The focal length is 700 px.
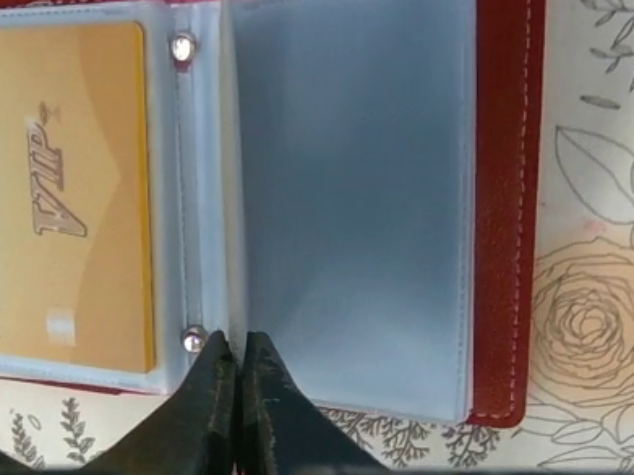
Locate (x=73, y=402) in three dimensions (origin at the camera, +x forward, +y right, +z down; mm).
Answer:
(194, -70, 48)

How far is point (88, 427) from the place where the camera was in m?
0.195

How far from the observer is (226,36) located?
0.160 m

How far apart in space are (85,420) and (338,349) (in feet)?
0.257

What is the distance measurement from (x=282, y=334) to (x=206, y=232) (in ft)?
0.111

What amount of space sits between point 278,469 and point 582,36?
11.8 centimetres

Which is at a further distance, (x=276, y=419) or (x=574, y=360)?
(x=574, y=360)

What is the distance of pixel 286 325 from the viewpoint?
177 millimetres

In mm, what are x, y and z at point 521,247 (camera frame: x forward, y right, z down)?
(157, 44, 2)

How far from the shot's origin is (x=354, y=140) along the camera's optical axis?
0.165 metres

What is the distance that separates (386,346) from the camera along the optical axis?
172 millimetres

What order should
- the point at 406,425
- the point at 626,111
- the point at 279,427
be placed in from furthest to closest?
the point at 406,425 > the point at 626,111 > the point at 279,427

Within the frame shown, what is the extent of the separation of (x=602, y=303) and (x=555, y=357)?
0.016 m

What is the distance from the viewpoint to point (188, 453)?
0.264 ft

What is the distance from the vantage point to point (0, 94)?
0.540 feet

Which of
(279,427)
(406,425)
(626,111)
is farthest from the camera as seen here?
(406,425)

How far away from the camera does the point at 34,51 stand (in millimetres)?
162

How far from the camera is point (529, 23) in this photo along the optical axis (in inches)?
5.91

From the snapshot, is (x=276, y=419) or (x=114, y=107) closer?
(x=276, y=419)

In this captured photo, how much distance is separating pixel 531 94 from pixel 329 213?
0.051 metres

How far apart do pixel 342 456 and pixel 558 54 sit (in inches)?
4.22

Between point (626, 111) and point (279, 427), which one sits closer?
point (279, 427)

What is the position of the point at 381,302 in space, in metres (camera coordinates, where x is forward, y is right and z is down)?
(0.171, 0.015, 0.016)
